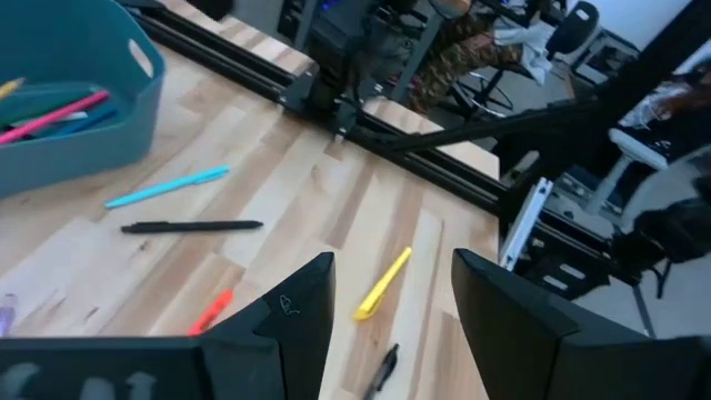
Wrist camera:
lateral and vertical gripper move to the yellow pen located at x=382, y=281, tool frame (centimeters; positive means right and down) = (1.8, 18.7)
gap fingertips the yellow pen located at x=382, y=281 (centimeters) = 34.4
